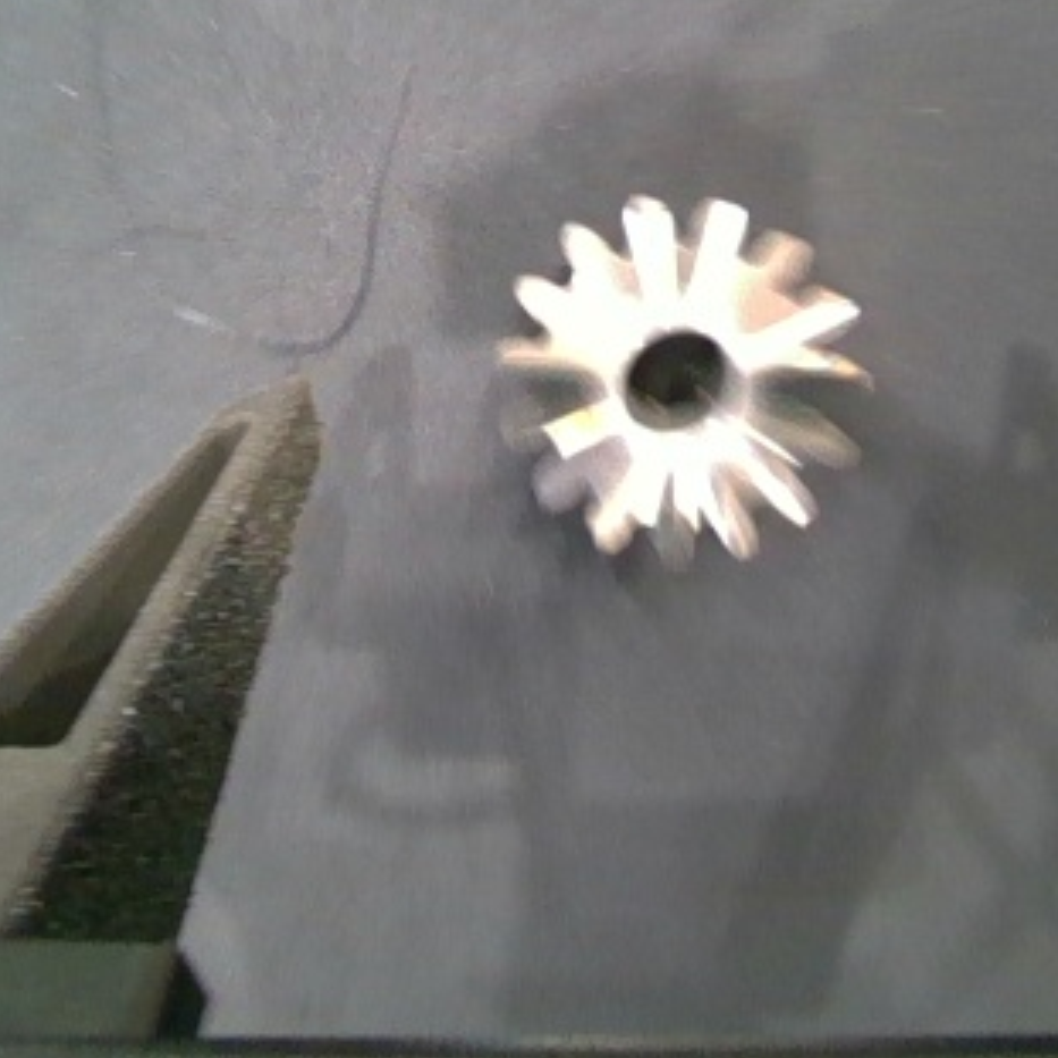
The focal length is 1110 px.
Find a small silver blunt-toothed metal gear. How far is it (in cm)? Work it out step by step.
Pixel: (685, 324)
Endpoints: (683, 239), (683, 563)
Size in pixels = 563 - 239 = 324 px
True size ~ 4.5 cm
Depth = focal length * true size / size in pixels = 1110 * 4.5 / 324 = 15.4 cm
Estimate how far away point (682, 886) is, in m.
0.203
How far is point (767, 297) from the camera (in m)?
0.147
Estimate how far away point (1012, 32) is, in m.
0.168
